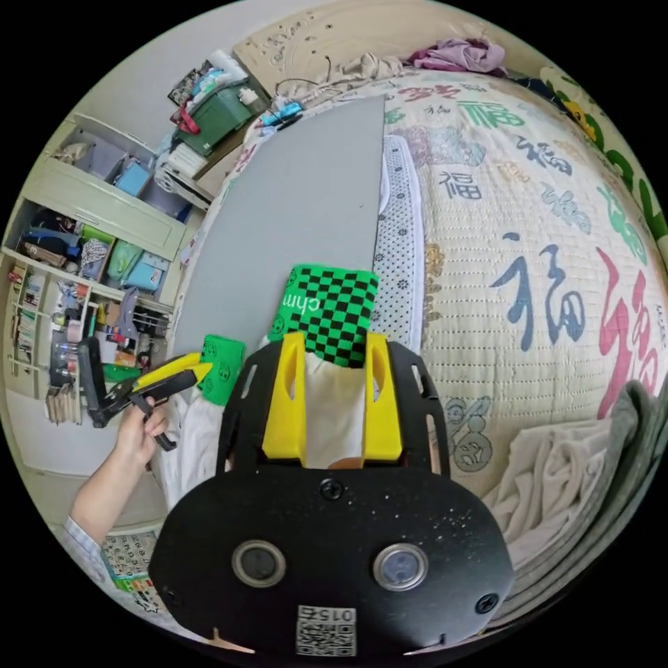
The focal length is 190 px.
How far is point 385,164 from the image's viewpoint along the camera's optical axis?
21.4cm

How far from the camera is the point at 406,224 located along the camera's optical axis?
0.605 feet

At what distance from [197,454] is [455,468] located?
1.244 ft

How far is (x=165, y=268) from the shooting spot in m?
1.501

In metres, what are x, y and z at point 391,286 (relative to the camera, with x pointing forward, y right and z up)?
(0.178, 0.057, 0.047)

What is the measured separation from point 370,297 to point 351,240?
0.293 feet

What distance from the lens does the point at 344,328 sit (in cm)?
16.3

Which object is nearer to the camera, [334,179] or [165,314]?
[334,179]

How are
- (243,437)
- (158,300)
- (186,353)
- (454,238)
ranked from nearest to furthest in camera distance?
1. (243,437)
2. (454,238)
3. (186,353)
4. (158,300)

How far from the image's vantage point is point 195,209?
159.7 centimetres

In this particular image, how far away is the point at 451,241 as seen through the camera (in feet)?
0.529

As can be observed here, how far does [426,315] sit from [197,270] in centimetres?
48.8

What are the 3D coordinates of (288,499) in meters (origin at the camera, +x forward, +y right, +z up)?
(0.040, -0.012, -0.044)

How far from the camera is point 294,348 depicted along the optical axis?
0.104 metres

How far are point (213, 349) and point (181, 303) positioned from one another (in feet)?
1.005

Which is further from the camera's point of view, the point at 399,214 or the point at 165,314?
the point at 165,314

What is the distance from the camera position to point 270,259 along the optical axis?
0.853ft

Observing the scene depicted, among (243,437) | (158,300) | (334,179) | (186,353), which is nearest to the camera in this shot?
(243,437)

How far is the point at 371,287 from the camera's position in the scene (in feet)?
0.537

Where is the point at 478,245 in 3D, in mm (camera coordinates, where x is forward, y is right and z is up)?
(149, 144, 88)

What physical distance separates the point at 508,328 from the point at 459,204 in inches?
5.78

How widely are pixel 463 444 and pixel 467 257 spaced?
0.550 feet
